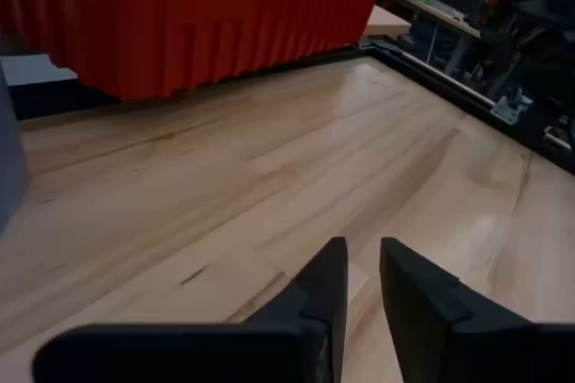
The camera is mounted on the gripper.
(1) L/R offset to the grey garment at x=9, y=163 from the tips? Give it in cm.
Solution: Estimate: 21.3 cm to the left.
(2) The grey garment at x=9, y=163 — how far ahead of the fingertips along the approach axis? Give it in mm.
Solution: Close to 109 mm.
